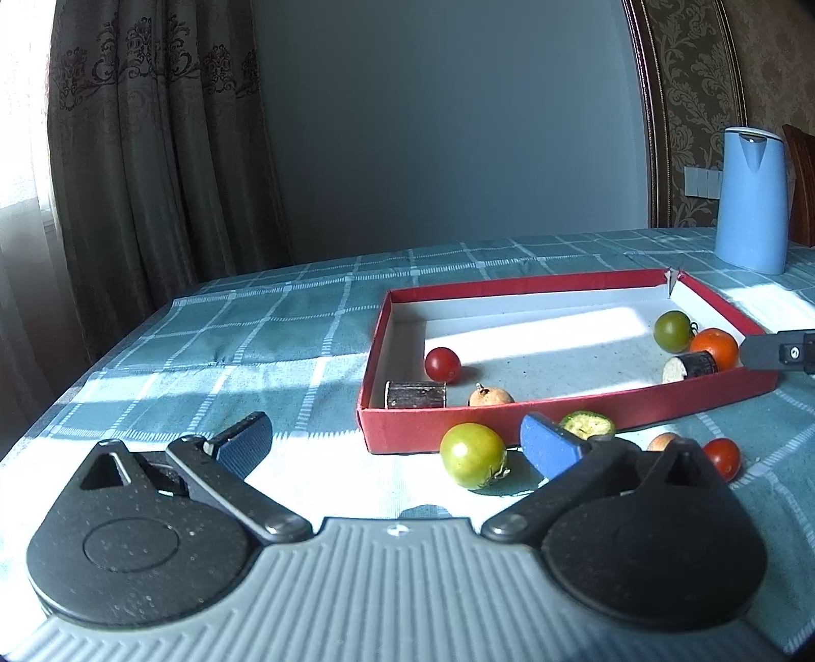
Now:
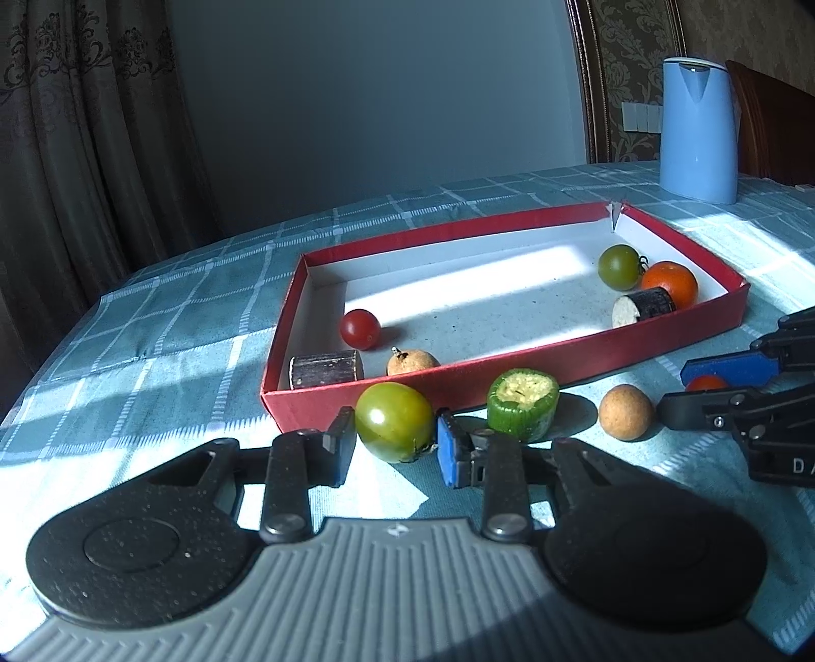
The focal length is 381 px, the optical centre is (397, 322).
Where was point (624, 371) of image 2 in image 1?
[669, 423]
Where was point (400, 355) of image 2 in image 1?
[482, 391]
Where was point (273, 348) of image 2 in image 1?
[366, 372]
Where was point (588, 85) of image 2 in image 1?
[654, 148]
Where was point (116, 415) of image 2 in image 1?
[192, 412]
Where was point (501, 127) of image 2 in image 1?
[570, 184]
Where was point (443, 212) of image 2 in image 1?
[515, 265]
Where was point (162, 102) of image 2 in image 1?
[244, 122]
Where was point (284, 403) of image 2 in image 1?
[378, 420]
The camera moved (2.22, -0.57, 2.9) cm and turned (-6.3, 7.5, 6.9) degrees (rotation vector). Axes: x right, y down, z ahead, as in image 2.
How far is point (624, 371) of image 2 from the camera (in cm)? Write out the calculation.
In image 1: (669, 423)
Lens distortion: too large to triangulate
Estimated depth ≈ 18.6 cm
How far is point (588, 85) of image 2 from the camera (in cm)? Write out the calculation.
In image 1: (654, 148)
Lens distortion: too large to triangulate
Estimated depth ≈ 79.8 cm
